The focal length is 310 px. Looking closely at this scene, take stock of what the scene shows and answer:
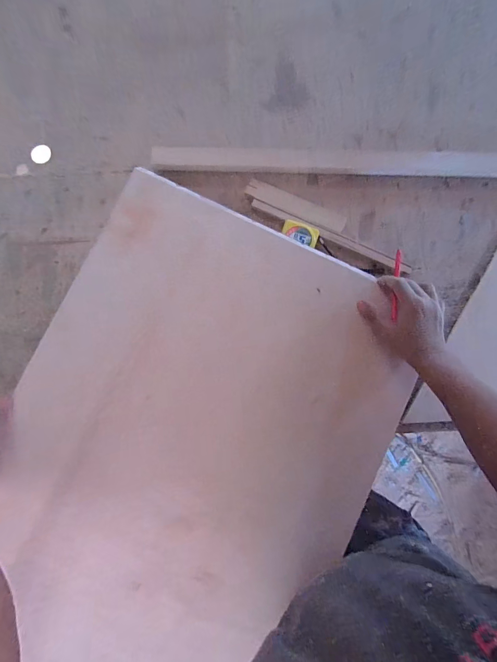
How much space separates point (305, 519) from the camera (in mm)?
488

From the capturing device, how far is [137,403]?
0.503 metres

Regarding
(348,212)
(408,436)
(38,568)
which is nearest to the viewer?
(38,568)

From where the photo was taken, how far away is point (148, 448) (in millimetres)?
493

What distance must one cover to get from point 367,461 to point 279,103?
2.282 ft

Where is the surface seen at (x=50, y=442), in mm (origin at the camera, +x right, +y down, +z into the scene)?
(-312, 176, 489)

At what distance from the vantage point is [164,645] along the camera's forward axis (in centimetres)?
43.7

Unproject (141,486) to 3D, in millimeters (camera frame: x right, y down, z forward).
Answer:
(-167, 244, 486)

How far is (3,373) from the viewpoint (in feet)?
1.895

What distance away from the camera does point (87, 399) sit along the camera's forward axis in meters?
0.500

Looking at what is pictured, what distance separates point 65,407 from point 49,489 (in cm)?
12.7

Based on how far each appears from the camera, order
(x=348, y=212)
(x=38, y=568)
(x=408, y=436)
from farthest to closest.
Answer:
(x=408, y=436)
(x=348, y=212)
(x=38, y=568)

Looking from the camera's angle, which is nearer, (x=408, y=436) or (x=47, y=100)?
(x=47, y=100)

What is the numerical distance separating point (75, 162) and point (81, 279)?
29.3cm

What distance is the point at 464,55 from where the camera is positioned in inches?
25.01

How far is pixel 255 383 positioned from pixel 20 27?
92.2 centimetres

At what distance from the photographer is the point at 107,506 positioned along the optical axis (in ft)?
1.588

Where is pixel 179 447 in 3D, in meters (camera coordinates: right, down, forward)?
(-0.110, 0.186, 0.497)

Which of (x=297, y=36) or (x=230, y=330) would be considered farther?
(x=297, y=36)

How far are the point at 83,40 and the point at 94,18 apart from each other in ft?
0.237

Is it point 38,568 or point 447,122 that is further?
point 447,122

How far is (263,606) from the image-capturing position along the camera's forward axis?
1.462 ft

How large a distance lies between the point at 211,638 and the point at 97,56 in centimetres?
107.4
